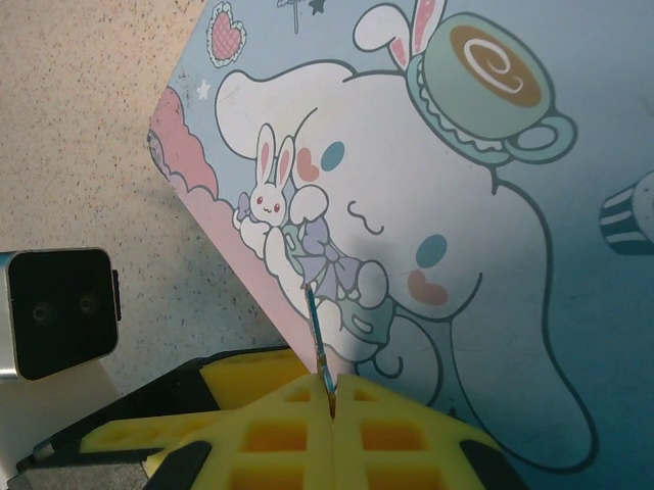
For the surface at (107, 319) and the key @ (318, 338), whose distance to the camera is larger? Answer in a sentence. Seen from the camera, of the surface at (107, 319) and the key @ (318, 338) the further one is the surface at (107, 319).
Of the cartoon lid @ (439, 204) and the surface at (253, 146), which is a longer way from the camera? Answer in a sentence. Depth comparison of the cartoon lid @ (439, 204) and the surface at (253, 146): the farther is the surface at (253, 146).
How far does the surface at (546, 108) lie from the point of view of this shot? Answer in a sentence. The distance between the lens and the surface at (546, 108) is 7.4 centimetres.
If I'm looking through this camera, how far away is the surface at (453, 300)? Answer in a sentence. The image puts the surface at (453, 300) at a depth of 8.3 centimetres.
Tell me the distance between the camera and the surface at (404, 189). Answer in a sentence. Seen from the camera, the surface at (404, 189) lies at a depth of 8.9 centimetres.
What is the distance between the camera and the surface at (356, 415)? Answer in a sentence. In this image, the depth of the surface at (356, 415) is roughly 7.1 centimetres.
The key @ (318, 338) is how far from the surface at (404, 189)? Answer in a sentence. A straight line from the surface at (404, 189) to the key @ (318, 338) would be 4.1 centimetres long.
